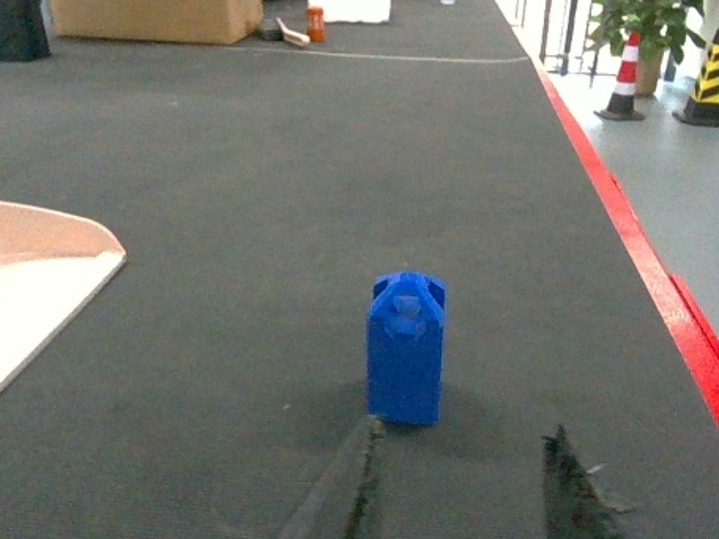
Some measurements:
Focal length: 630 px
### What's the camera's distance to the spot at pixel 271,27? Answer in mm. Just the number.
1627

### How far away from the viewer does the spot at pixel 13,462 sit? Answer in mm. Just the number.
379

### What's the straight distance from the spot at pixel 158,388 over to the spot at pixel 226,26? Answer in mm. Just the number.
1300

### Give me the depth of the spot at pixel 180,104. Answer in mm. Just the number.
1080

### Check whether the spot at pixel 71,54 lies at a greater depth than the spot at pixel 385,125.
yep

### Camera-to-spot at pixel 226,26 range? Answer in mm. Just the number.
1536

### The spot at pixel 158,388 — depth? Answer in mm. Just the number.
437

